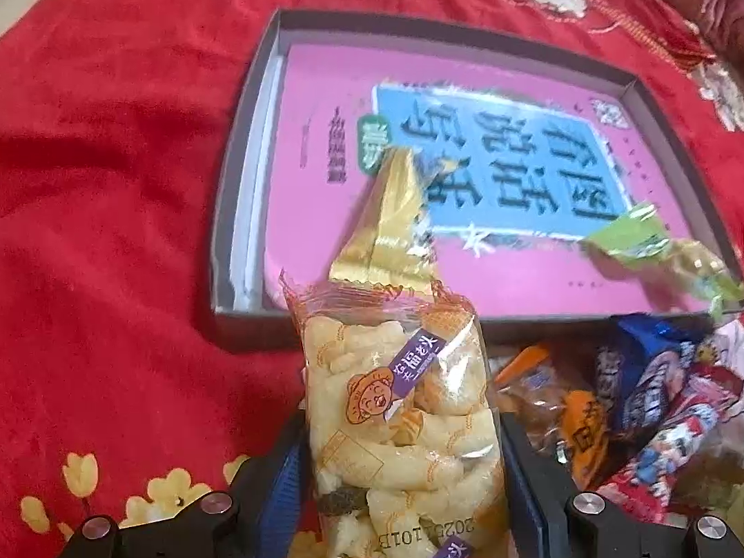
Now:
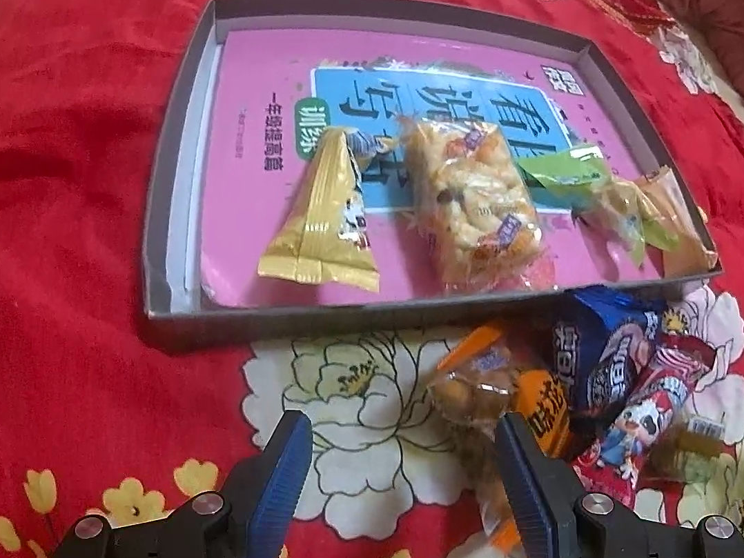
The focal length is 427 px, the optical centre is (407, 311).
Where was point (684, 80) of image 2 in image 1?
[722, 117]
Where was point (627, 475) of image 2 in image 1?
[659, 493]
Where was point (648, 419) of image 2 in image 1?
[681, 441]
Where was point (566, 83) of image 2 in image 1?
[612, 117]
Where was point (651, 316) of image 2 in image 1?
[687, 346]
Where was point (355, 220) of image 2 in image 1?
[423, 236]
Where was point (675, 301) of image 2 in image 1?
[707, 334]
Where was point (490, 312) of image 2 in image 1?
[540, 334]
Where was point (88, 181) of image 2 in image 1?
[149, 176]
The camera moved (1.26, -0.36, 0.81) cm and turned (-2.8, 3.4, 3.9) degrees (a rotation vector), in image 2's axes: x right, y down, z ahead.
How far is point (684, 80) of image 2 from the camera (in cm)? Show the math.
Match in image 1: (722, 117)
Lens distortion: too large to triangulate
Depth ≈ 38.9 cm
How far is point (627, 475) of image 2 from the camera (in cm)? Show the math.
Match in image 1: (659, 493)
Lens distortion: too large to triangulate
Depth ≈ 13.4 cm
